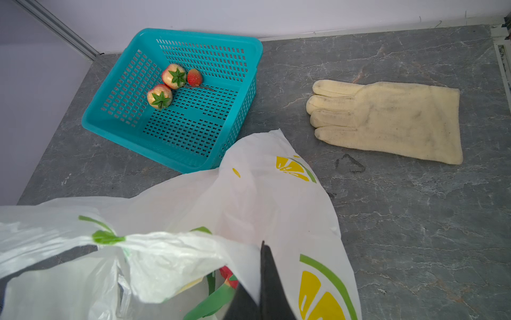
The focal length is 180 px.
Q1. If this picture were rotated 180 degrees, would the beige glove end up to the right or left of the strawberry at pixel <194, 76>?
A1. left

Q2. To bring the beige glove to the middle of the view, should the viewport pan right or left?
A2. right

